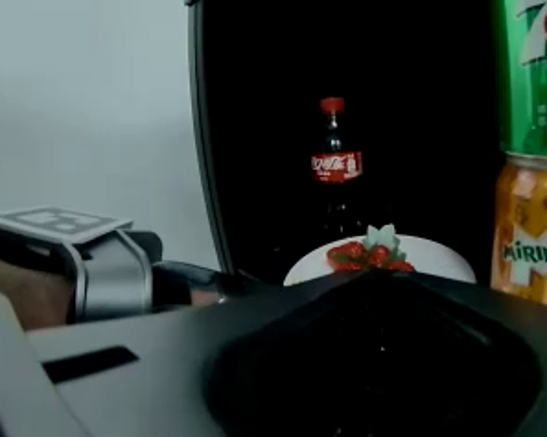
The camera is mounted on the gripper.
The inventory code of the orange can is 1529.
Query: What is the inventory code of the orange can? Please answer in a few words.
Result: Inventory code 1529
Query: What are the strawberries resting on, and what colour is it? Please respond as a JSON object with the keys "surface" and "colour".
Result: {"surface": "plate", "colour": "white"}
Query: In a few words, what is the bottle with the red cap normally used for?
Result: Holding a drink
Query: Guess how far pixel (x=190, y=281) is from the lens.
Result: 168mm
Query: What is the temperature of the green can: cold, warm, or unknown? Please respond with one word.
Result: Unknown
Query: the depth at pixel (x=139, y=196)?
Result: 569mm
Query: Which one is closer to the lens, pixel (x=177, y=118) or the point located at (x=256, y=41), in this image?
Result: The point located at (x=256, y=41)
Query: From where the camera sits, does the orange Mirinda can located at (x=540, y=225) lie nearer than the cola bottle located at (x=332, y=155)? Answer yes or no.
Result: Yes
